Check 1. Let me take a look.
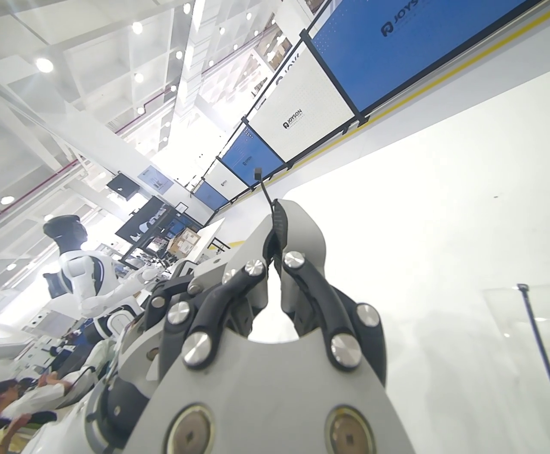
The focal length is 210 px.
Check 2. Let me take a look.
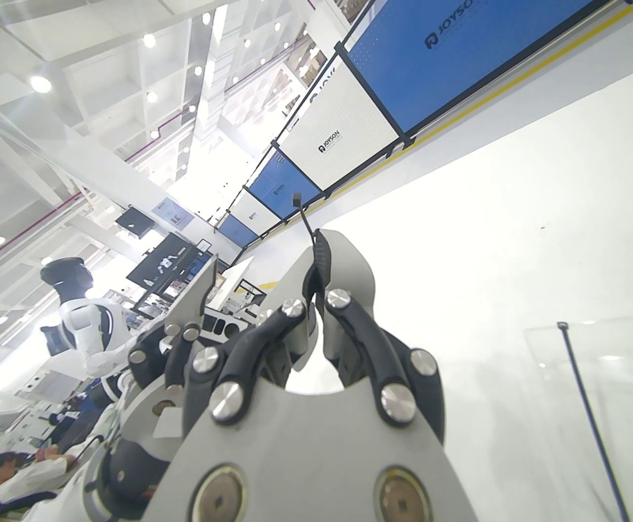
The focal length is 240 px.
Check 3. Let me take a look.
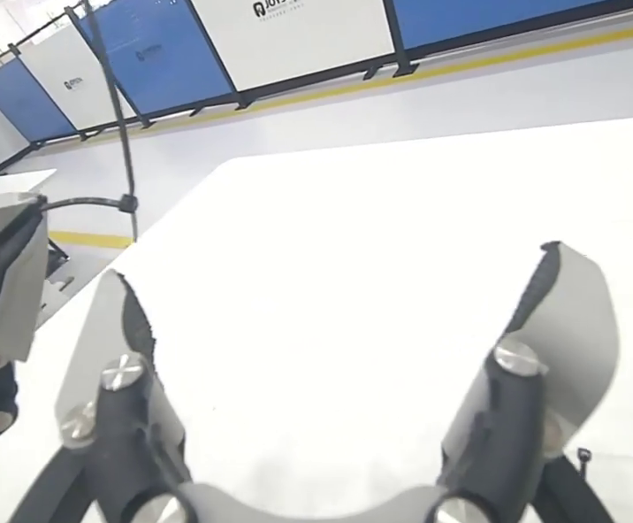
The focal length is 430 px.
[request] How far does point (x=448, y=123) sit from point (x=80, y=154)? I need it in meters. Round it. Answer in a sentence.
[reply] My estimate is 3.1 m.
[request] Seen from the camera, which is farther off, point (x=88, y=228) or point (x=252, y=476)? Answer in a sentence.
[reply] Point (x=88, y=228), it's more distant.
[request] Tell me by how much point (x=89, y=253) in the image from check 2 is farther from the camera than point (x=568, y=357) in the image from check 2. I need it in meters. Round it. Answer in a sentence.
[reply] Point (x=89, y=253) in the image from check 2 sits 5.2 m further back.
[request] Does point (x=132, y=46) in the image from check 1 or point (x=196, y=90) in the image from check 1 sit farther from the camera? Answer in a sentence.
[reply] Point (x=196, y=90) in the image from check 1 is further away.
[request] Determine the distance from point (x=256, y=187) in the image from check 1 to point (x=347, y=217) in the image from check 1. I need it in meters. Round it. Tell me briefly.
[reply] Roughly 3.4 m.
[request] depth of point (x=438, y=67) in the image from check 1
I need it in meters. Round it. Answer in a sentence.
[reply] It's roughly 1.7 m from the lens.
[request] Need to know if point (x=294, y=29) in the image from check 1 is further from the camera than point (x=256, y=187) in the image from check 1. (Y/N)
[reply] Y
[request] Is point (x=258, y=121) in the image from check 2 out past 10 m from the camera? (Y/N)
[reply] N
